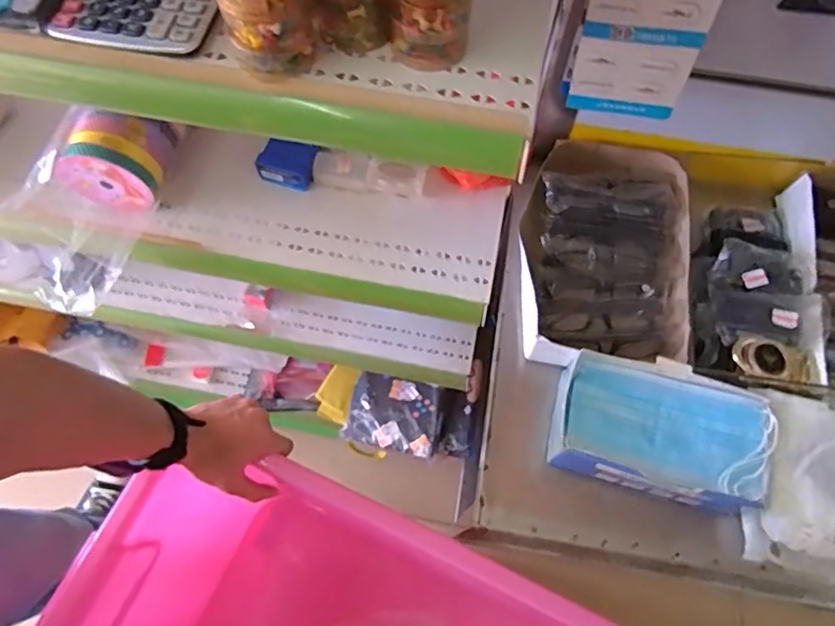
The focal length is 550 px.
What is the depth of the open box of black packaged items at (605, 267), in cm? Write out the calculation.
Edges: (565, 140), (565, 365)
True size ≈ 26.6 cm
Apparent size = 365 - 140 = 225 px
Distance = focal length × true size / apparent size = 550 × 26.6 / 225 = 65.0 cm
